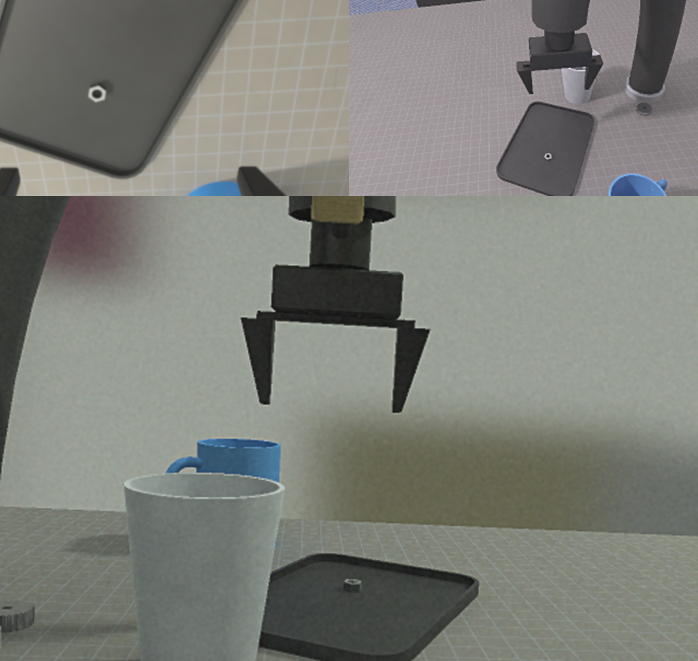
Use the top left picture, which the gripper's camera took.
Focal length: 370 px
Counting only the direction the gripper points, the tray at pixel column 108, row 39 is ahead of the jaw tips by 15 centimeters.
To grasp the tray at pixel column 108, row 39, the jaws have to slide left.
